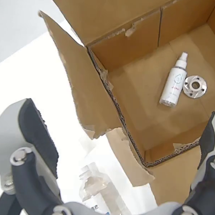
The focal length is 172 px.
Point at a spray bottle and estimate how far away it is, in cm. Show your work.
Pixel: (175, 82)
Endpoints: (166, 106), (185, 52)
Apparent span = √((185 − 166)² + (106 − 52)²) = 57 px
Actual span ≈ 13.9 cm
Distance = focal length × actual span / apparent span = 172 × 13.9 / 57 = 41.9 cm
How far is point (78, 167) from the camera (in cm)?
44.3
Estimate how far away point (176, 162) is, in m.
0.265
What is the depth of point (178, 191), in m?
0.259
